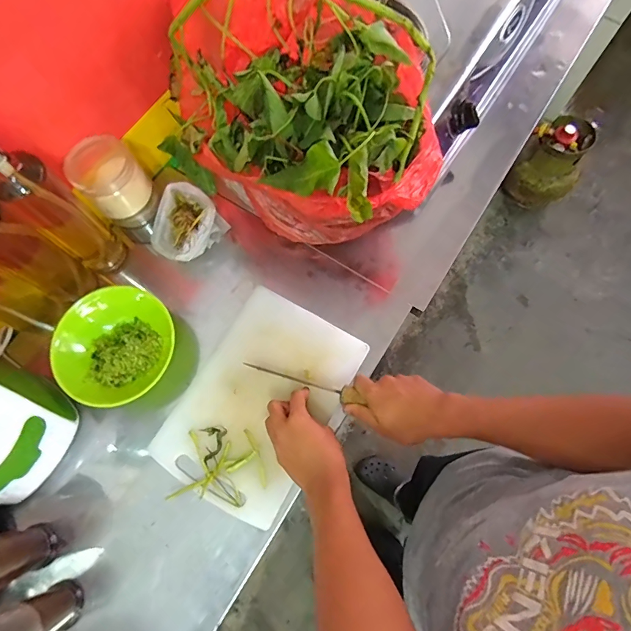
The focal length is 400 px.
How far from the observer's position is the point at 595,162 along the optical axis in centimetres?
149.5

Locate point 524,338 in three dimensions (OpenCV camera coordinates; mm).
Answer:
(731, 83, 1381)

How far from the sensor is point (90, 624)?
52.7 cm

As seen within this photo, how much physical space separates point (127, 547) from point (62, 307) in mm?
372

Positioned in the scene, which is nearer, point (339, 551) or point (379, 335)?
point (339, 551)

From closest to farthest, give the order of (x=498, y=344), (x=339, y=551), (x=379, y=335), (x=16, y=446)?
(x=339, y=551), (x=16, y=446), (x=379, y=335), (x=498, y=344)

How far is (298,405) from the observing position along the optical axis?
20.64 inches

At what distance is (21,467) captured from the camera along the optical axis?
1.700 ft

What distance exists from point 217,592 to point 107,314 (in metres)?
0.418

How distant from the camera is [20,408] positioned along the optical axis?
0.515 meters

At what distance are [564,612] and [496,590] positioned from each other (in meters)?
0.083

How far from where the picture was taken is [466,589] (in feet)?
1.167

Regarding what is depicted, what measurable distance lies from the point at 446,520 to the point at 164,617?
0.395 meters

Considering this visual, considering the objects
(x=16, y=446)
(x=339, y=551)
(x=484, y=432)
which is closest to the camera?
(x=339, y=551)

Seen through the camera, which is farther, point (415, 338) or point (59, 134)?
point (415, 338)

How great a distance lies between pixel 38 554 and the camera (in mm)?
526

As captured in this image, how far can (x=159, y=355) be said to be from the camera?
612 mm

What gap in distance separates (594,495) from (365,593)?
0.648 feet

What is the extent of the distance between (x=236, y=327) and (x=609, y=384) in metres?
1.316

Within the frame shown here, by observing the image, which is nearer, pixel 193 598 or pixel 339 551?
pixel 339 551

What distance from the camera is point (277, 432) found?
0.521 meters

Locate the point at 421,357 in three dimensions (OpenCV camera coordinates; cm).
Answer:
(36.9, 14.6, 138.5)

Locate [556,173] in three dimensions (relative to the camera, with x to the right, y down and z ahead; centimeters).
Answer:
(81.4, -47.7, 134.6)
